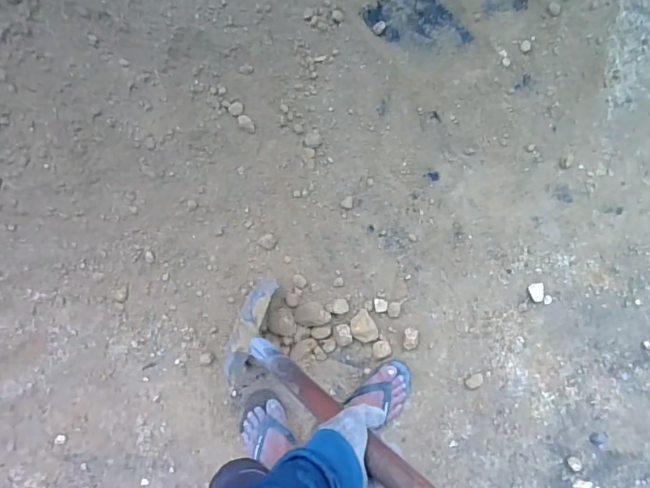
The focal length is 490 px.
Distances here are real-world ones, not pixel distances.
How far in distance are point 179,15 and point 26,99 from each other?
1.157ft

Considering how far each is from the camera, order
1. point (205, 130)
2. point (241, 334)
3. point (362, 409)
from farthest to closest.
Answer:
point (205, 130)
point (241, 334)
point (362, 409)

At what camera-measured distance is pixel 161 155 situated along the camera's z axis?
109.6 centimetres

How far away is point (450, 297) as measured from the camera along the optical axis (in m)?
1.175

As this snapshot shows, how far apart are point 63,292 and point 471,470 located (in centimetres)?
102.3

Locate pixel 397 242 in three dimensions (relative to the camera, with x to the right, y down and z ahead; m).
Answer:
(0.179, -0.003, 1.190)

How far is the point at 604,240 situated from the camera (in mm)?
1174

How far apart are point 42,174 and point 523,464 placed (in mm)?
1263

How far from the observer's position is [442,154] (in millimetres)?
1196

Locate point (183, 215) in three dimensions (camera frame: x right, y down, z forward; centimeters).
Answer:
(-32.0, -6.5, 113.6)

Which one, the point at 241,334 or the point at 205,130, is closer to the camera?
the point at 241,334

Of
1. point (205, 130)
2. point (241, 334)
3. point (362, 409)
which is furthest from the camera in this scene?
point (205, 130)

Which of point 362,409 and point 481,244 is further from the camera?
point 481,244

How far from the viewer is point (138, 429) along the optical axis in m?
1.140

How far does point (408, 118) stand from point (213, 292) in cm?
62.9

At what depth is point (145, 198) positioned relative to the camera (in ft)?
3.681

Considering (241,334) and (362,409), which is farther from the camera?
(241,334)

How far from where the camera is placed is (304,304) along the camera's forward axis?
114.7 centimetres

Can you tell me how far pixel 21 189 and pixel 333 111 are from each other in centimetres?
71.0

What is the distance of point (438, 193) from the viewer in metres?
1.189

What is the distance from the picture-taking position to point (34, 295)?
114.0 cm

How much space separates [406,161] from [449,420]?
0.629m

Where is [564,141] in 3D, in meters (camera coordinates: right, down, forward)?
(0.597, -0.255, 1.192)
